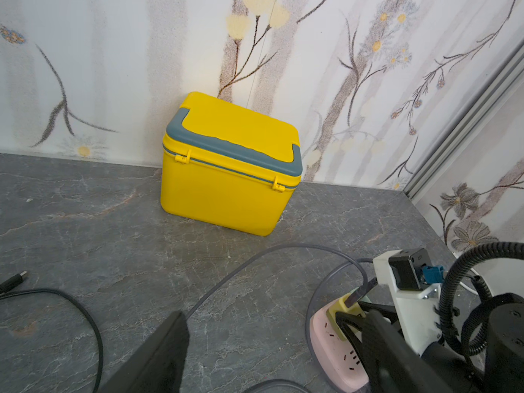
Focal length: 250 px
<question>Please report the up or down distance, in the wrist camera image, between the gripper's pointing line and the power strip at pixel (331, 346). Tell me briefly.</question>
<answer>25.0 cm down in the tool frame.</answer>
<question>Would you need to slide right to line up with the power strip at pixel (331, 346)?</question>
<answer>Yes</answer>
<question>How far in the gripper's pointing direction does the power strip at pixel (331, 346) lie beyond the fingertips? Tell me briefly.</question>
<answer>Something like 14.7 cm.</answer>
